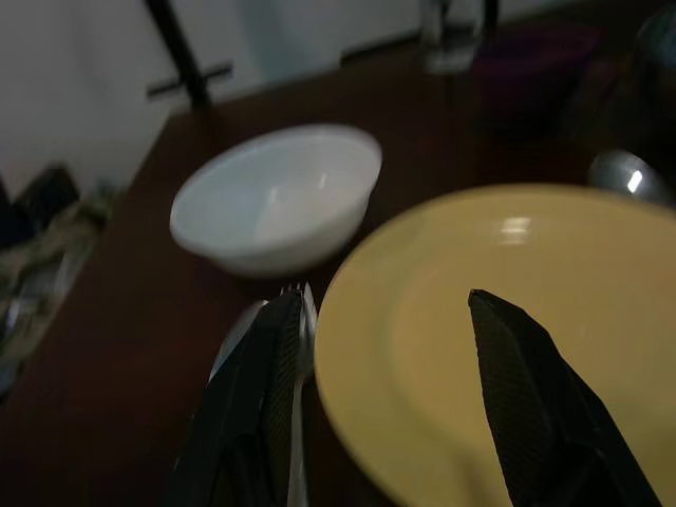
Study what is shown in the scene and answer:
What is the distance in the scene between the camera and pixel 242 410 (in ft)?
0.22

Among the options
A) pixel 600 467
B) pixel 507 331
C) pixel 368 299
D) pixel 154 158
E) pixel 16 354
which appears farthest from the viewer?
pixel 16 354

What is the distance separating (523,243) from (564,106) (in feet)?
0.54

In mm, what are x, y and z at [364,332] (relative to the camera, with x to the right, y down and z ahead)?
(11, 43, 223)

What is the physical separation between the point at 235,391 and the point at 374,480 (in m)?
0.12

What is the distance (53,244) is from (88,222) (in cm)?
9.3

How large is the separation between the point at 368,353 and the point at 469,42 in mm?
411

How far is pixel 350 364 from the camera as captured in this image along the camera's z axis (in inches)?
8.14

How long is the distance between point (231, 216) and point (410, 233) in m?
0.14

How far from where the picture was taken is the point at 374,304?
0.23 meters

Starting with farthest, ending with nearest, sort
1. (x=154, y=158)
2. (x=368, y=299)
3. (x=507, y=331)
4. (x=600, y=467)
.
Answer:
(x=154, y=158) > (x=368, y=299) > (x=507, y=331) > (x=600, y=467)

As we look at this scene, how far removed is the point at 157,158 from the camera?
0.52 metres

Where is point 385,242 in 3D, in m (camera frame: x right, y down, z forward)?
(0.025, -0.004, 0.259)

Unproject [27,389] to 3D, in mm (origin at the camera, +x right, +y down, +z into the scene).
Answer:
(-197, 88, 268)

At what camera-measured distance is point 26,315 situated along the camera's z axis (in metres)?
0.80

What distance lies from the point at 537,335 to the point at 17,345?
3.190 feet

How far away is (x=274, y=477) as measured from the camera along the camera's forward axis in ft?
0.23

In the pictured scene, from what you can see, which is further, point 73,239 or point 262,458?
point 73,239

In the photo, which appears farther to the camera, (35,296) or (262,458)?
(35,296)

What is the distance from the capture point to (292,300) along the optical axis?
0.10 meters

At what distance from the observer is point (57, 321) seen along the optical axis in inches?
12.36

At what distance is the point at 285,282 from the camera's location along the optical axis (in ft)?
0.91

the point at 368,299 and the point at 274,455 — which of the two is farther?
the point at 368,299
